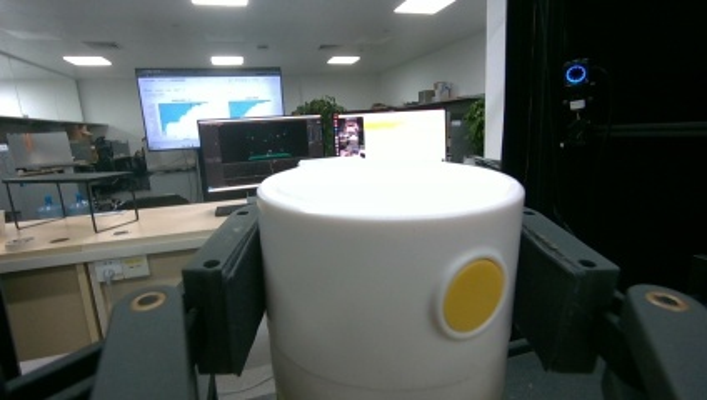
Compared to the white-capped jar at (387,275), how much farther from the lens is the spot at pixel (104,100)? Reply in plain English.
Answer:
Relative to the camera, the spot at pixel (104,100) is deeper than the white-capped jar at (387,275) by 4.67 m.
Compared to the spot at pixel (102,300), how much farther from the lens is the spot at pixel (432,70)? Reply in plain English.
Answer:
Relative to the camera, the spot at pixel (432,70) is deeper than the spot at pixel (102,300) by 3.77 m.
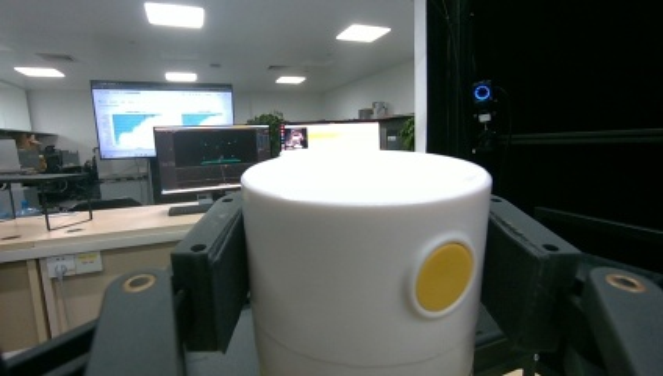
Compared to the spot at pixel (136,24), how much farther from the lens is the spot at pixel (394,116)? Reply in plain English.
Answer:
Relative to the camera, the spot at pixel (394,116) is deeper than the spot at pixel (136,24) by 1.40 m.
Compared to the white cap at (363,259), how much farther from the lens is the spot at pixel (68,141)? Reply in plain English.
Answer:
Relative to the camera, the spot at pixel (68,141) is deeper than the white cap at (363,259) by 4.56 m.
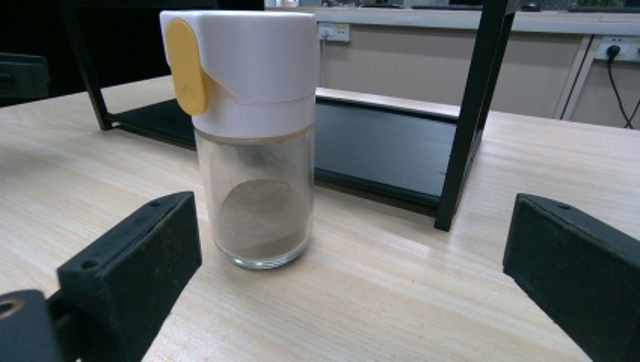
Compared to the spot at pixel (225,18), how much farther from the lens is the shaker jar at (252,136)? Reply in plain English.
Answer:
Relative to the camera, the shaker jar at (252,136) is deeper than the spot at pixel (225,18) by 0.03 m.
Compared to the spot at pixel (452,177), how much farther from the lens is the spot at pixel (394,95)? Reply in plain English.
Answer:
Relative to the camera, the spot at pixel (394,95) is deeper than the spot at pixel (452,177) by 1.32 m.
